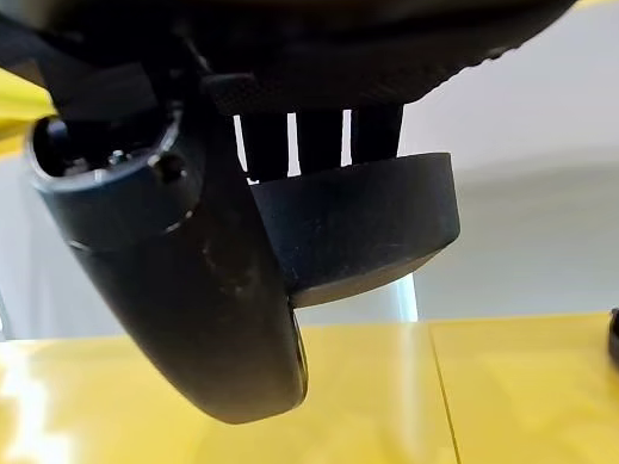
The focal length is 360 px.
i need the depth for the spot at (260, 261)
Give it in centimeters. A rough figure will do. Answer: Roughly 6 cm.
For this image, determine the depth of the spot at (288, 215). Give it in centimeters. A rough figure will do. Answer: It's roughly 8 cm from the lens.
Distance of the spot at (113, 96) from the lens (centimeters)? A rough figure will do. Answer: Somewhere near 5 cm.
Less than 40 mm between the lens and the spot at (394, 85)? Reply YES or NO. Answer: NO
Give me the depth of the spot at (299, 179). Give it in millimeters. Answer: Maybe 81 mm.
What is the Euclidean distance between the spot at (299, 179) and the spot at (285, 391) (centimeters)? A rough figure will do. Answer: Somewhere around 4 cm.
